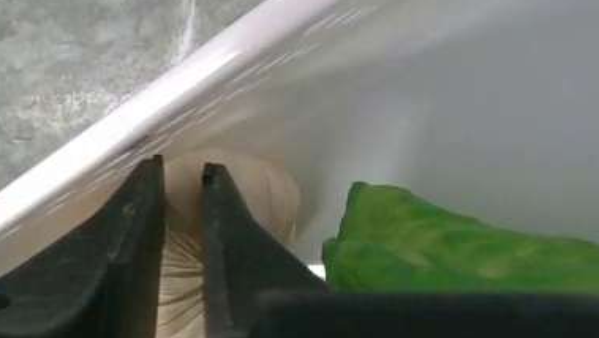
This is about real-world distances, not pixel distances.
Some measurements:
the spot at (x=429, y=147) to the spot at (x=212, y=204) dist:
7.5 centimeters
dist the spot at (x=274, y=217) to the spot at (x=462, y=184):
4.7 centimeters
distance camera to the spot at (x=212, y=204):
11.6 centimeters
